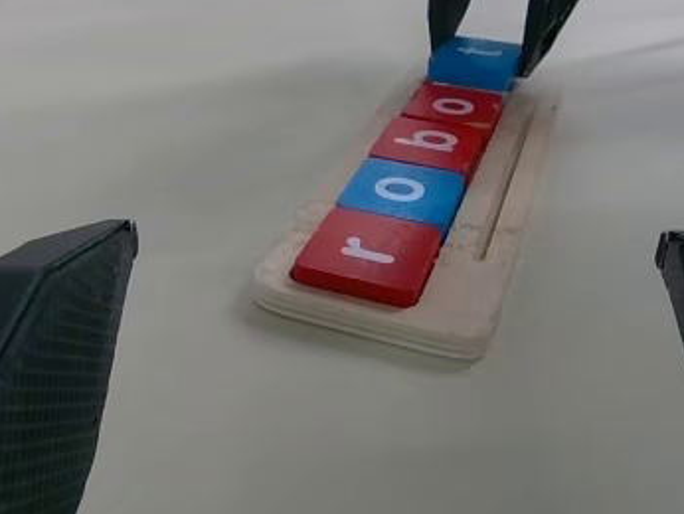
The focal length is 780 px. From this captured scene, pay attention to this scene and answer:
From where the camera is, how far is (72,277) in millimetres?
80

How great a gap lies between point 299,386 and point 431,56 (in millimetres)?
167

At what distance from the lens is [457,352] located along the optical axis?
169mm

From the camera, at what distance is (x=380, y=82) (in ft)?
0.94

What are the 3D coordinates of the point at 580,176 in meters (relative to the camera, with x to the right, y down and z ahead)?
(0.075, -0.025, 0.243)

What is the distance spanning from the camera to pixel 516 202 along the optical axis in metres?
0.21

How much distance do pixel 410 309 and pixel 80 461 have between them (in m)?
0.10

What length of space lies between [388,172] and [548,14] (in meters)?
0.10

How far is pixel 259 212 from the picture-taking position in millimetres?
219

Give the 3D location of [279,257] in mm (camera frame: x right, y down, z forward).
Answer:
(-15, 0, 189)

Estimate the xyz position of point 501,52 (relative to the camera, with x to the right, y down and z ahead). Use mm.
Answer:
(58, -75, 281)

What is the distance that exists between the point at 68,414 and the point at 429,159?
16.5cm

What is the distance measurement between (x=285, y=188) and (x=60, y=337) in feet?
0.52

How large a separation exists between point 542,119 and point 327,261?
123 millimetres

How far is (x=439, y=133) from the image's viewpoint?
0.24 m

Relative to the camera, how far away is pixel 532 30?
276mm

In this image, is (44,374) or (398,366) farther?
(398,366)

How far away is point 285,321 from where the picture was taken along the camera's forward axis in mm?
180

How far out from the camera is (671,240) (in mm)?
104
